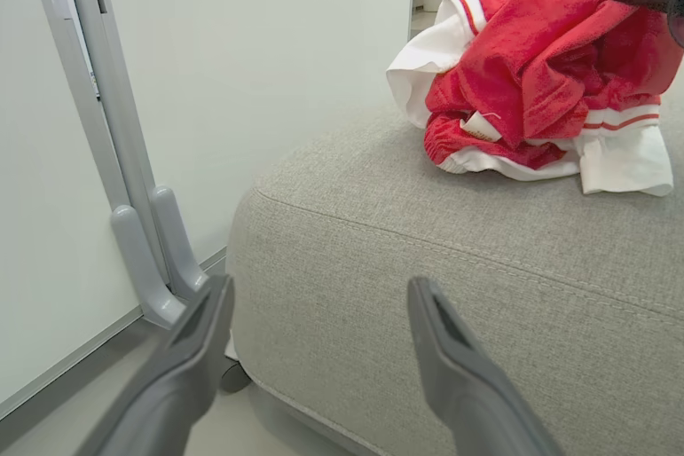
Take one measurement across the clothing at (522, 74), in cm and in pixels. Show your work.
Actual size ≈ 19.4 cm
Edge pixels: (386, 71), (673, 79)
Size in pixels = √((673 - 386)² + (79 - 71)²) = 287 px
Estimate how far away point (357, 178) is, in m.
0.365
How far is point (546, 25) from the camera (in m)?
0.255
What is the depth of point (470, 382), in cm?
7.4
